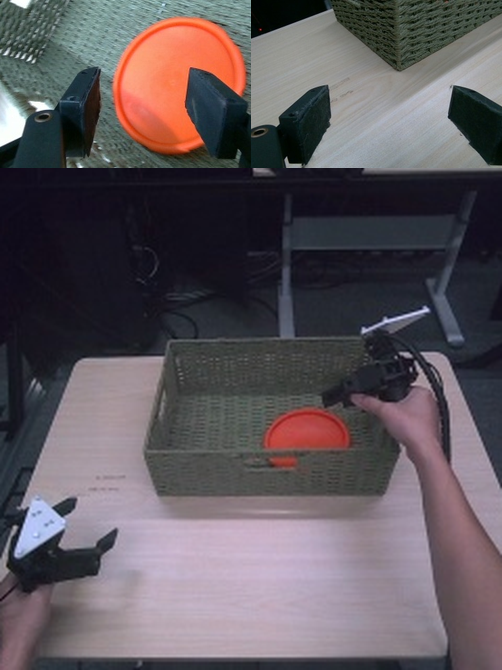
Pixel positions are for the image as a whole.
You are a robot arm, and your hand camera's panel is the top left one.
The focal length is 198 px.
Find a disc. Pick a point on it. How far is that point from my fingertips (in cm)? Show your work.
Where the fingertips would meet: pixel (139, 78), depth ≈ 11.2 cm
Disc: pixel (179, 81), depth ≈ 21.5 cm
Forward = object depth − fingertip depth = 21.5 − 11.2 = 10.3 cm
Right of the fingertips ≈ 5.2 cm
Down from the fingertips ≈ 0.9 cm
Distance = √(forward² + right² + down²) = √(10.3² + 5.2² + 0.9²) = 11.6 cm
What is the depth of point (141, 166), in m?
0.208
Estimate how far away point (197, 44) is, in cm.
21.2
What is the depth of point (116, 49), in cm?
28.8
